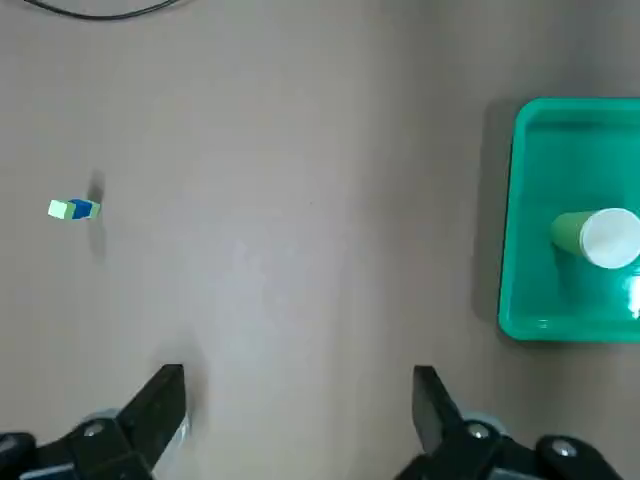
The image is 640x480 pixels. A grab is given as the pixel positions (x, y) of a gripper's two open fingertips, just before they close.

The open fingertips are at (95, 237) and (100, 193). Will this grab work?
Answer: No

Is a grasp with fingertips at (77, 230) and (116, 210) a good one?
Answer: No

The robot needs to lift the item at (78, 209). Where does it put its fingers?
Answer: [[71, 192], [74, 225]]

